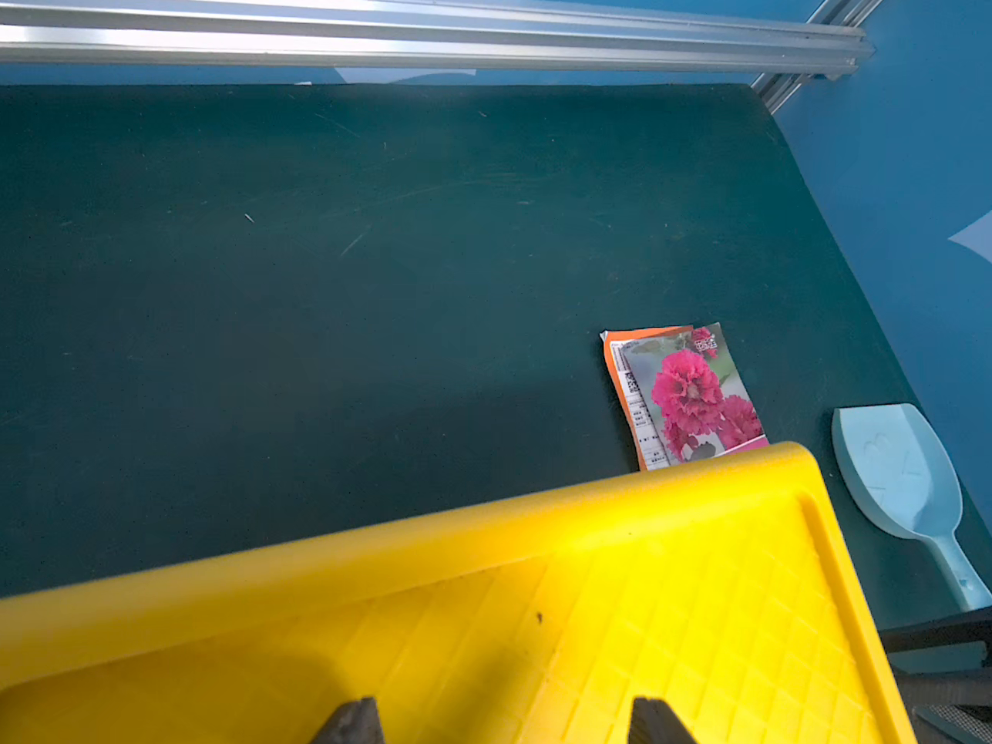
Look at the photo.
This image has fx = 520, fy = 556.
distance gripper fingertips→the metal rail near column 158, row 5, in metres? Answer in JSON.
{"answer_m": 0.362}
